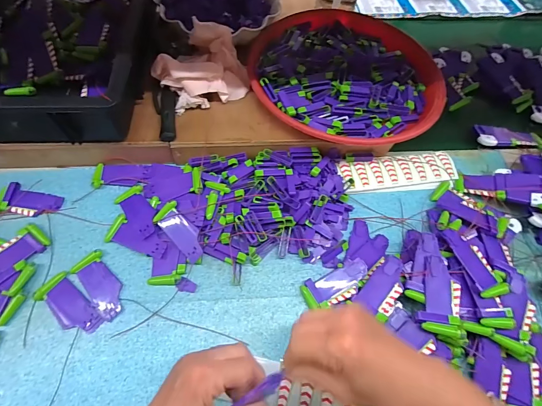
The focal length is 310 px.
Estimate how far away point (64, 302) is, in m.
0.38
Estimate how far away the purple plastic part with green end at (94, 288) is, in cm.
40.0
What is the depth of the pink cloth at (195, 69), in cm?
48.0
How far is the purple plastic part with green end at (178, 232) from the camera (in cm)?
42.2
